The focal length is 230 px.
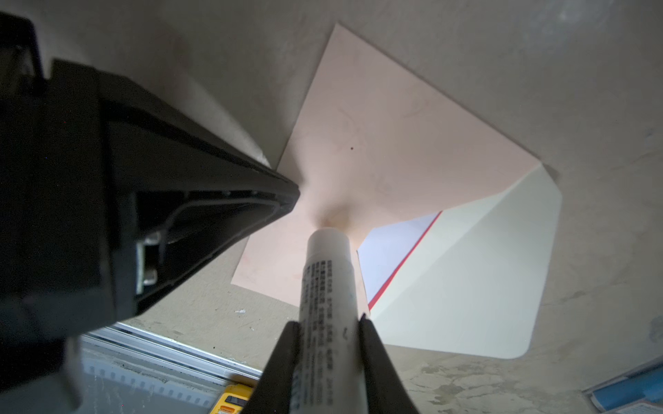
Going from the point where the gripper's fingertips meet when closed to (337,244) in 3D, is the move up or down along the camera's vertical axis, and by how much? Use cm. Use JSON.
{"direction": "up", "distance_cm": 3.2}

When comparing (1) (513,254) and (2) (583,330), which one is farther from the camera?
(2) (583,330)

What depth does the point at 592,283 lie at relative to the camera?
0.493 ft

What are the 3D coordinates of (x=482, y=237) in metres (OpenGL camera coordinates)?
(0.091, -0.018, -0.137)

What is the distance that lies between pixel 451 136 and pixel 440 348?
0.578 ft

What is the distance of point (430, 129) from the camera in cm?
10.8

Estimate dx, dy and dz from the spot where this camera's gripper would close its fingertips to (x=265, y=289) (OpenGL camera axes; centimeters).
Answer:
(-4.6, -0.9, -8.0)

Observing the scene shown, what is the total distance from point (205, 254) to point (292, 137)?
0.206ft

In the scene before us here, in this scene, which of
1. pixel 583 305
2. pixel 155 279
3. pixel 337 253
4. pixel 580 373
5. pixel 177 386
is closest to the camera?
pixel 155 279

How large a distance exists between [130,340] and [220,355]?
90mm

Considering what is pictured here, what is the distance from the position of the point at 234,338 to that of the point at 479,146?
0.772 ft

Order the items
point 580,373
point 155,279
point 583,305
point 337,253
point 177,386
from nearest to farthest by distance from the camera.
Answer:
point 155,279 < point 337,253 < point 583,305 < point 580,373 < point 177,386

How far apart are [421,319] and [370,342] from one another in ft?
0.41

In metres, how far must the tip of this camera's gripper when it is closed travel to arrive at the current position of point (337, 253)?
0.03

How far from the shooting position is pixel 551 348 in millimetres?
190

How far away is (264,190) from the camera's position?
0.326 feet

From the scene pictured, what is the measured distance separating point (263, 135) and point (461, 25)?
0.09 metres

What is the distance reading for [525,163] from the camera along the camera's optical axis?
113 mm

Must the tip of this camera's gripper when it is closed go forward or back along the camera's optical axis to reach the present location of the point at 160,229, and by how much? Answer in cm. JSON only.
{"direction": "back", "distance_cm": 2.9}

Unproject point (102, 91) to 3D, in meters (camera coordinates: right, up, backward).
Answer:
(-0.062, 0.029, -0.065)

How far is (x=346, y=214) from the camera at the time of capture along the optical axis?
134mm

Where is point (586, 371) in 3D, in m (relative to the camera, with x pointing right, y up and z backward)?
(0.227, -0.138, -0.204)

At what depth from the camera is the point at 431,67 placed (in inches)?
3.76

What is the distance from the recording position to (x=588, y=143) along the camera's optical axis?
10.6cm

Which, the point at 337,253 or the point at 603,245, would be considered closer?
the point at 337,253

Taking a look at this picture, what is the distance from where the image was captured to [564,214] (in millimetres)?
126
